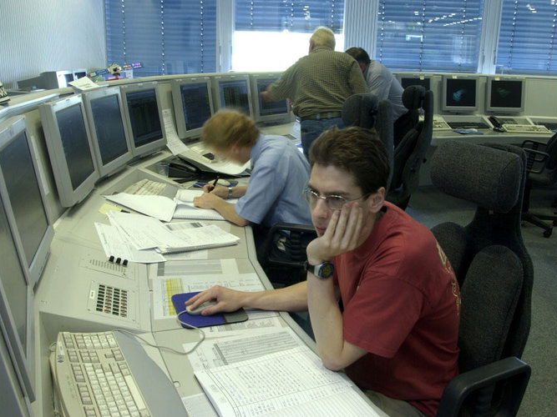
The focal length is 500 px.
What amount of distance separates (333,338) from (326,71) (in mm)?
2733

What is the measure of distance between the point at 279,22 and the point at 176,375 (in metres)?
5.24

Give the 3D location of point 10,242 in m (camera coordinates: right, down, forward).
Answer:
(-0.48, 0.06, 0.90)

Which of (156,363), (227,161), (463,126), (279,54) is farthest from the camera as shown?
(279,54)

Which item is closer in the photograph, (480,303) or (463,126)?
(480,303)

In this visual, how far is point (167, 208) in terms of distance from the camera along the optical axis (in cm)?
198

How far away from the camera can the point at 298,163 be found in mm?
2061

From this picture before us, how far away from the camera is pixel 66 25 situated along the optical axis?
17.1 ft

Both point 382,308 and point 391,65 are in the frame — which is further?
point 391,65

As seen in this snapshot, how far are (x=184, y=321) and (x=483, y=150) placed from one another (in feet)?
2.77

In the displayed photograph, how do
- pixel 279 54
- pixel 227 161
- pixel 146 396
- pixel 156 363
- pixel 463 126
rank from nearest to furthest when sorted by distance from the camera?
1. pixel 146 396
2. pixel 156 363
3. pixel 227 161
4. pixel 463 126
5. pixel 279 54

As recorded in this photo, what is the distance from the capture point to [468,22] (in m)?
5.77

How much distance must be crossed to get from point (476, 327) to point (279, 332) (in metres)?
0.48

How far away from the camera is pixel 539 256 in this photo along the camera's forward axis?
3395 millimetres

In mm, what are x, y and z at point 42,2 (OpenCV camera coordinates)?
(-2273, -1982, 4885)

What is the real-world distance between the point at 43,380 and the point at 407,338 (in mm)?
741

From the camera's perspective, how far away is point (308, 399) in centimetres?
93

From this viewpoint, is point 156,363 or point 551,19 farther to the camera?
point 551,19

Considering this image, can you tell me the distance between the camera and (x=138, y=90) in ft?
7.95

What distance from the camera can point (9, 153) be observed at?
106 cm

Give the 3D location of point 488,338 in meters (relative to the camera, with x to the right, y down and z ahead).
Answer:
(0.50, 0.31, 1.17)

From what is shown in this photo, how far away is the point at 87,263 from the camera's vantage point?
136 centimetres

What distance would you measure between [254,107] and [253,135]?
1678 millimetres
